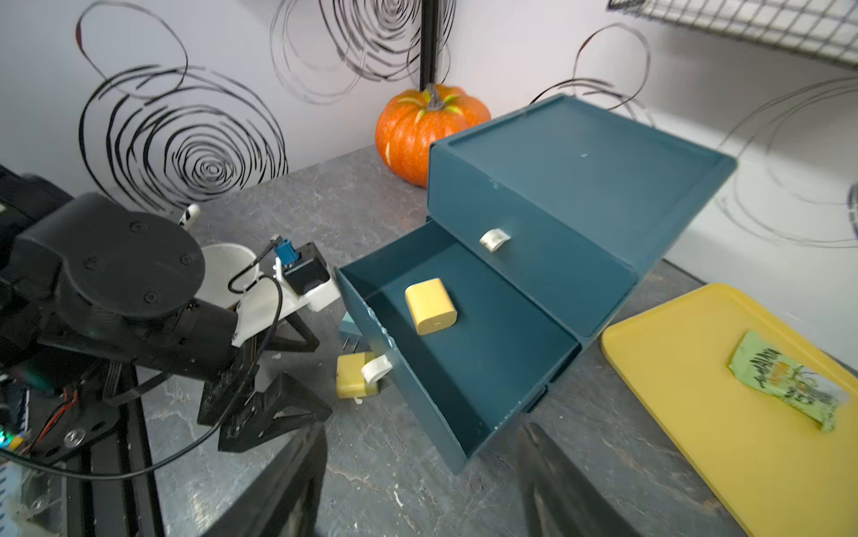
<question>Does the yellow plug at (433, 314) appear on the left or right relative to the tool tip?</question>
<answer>right</answer>
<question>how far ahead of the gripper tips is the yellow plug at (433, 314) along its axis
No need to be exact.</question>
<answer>around 0.18m</answer>
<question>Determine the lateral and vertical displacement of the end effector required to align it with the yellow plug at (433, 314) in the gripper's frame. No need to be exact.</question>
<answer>0.01m right / 0.08m down</answer>
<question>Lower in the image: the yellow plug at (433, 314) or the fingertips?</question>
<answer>the fingertips</answer>
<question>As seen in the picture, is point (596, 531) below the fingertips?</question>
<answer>yes</answer>
